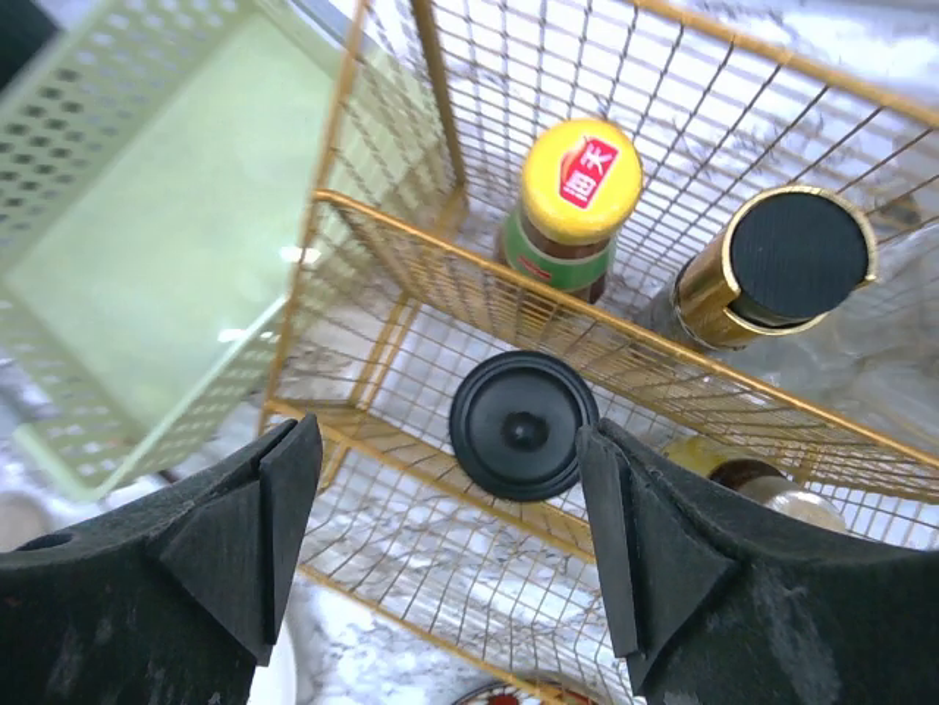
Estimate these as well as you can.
Q1. Splitting the image down the middle, would the right piece hold more or less of the gold bottle at column 793, row 257 than the left piece?
A1. more

Q2. Which piece, left or right, would the gold bottle at column 793, row 257 land in if the picture were sliced top to bottom at a point between the yellow-capped bottle at column 581, row 184 and the gold bottle at column 793, row 257?
A2. right

Q3. Ranked by vertical place in the image, with rank 1 nearest the top edge, which of the black-lidded bottle at column 524, row 423 or the yellow-capped bottle at column 581, row 184 has the higher-numbered rank?
A3. the black-lidded bottle

